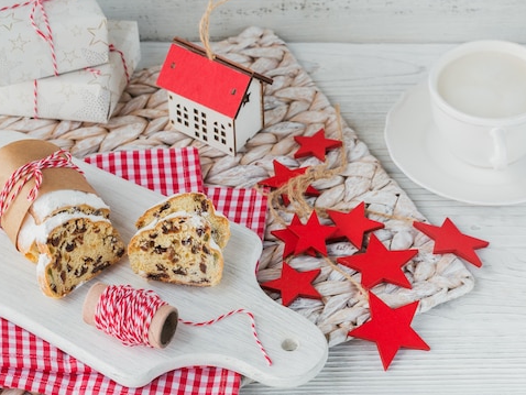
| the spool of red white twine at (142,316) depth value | 85.0 cm |
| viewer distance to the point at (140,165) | 100.6 cm |
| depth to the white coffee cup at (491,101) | 97.8 cm |
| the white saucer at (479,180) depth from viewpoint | 99.1 cm |
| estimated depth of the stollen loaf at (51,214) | 89.6 cm |
